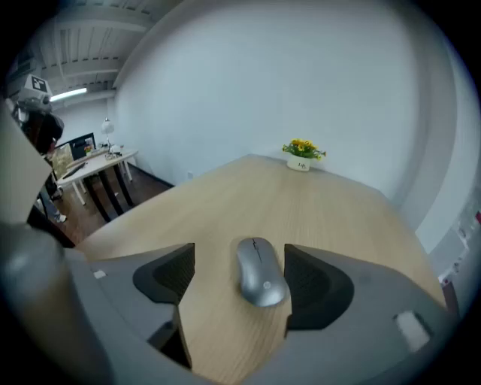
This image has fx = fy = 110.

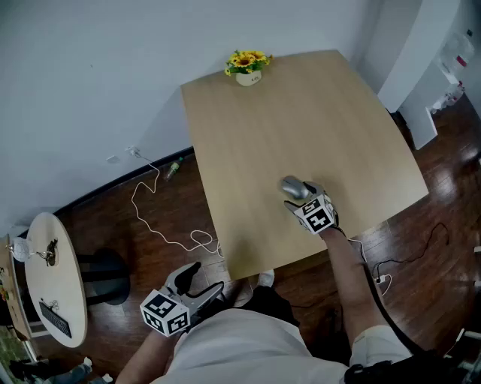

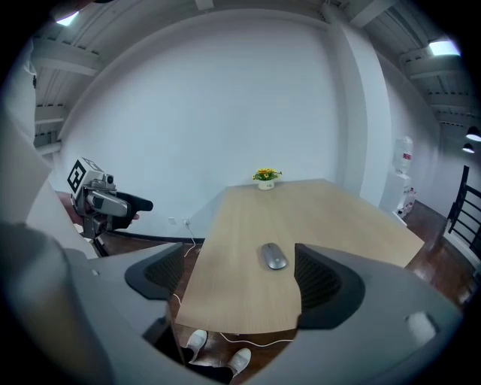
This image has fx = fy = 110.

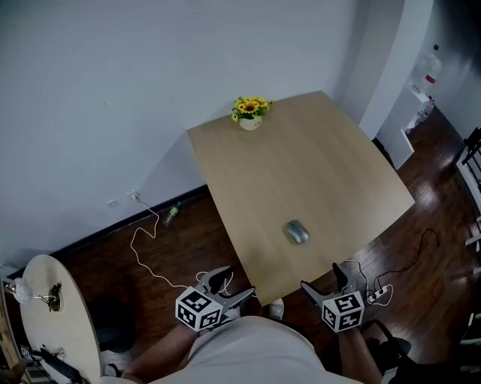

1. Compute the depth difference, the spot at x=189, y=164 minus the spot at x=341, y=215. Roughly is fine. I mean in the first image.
~39 in
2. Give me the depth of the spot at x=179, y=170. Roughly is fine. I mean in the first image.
~54 in
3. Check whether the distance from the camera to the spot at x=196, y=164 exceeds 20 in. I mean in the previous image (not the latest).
yes
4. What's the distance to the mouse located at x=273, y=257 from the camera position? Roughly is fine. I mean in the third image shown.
~13 in
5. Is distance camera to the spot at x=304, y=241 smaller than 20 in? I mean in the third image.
yes
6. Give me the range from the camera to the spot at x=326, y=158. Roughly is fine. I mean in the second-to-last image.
~38 in
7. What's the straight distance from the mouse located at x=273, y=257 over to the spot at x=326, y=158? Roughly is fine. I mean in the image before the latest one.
~44 in
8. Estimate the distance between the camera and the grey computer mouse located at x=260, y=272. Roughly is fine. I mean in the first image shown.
~5 in
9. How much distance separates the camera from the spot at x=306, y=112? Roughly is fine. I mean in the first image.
~22 in
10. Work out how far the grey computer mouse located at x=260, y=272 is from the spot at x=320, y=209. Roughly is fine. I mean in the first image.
~11 in
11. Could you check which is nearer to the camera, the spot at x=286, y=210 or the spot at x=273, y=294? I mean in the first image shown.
the spot at x=273, y=294
